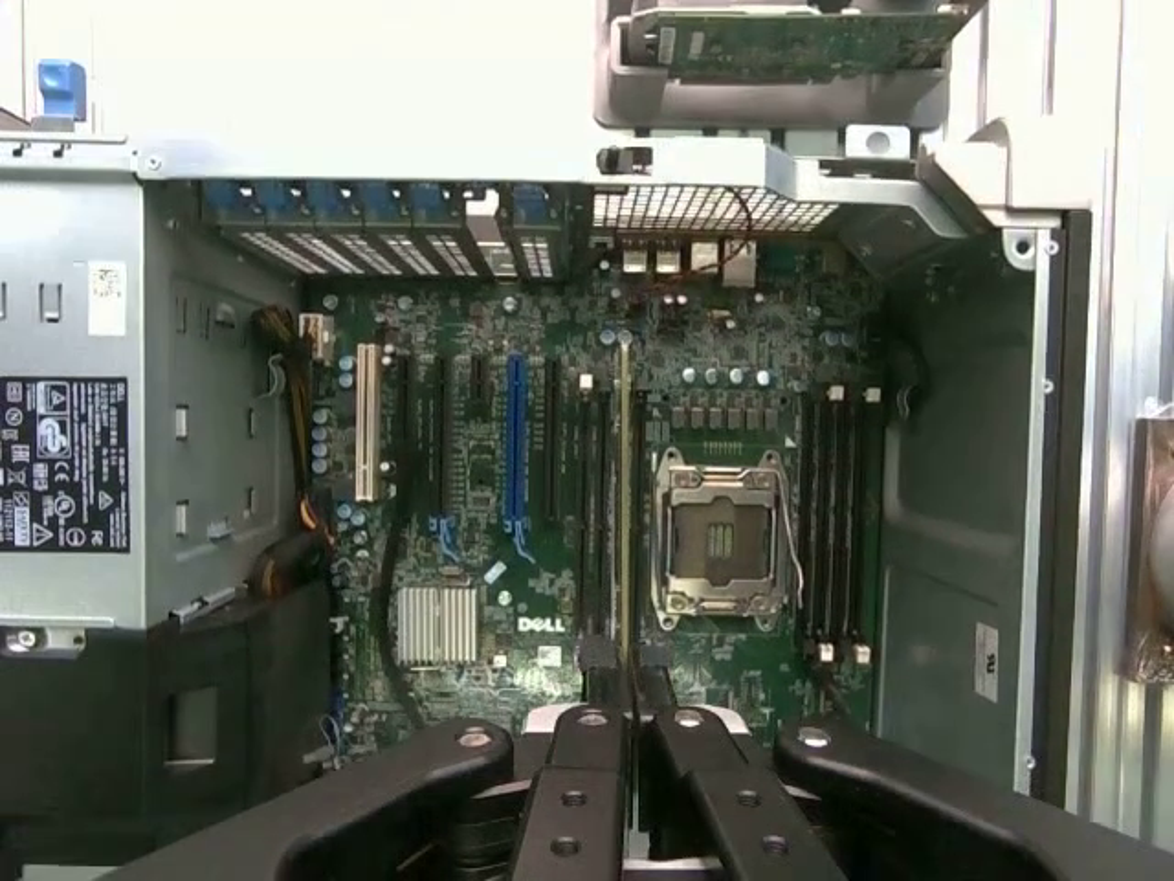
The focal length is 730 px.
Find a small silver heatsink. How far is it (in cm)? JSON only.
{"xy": [439, 623], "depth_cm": 40.5}
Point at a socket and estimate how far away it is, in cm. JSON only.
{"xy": [719, 538], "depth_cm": 40.6}
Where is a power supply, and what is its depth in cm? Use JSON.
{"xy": [74, 461], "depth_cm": 26.0}
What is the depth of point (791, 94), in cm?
41.1
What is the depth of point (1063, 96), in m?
0.423
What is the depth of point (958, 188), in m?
0.258
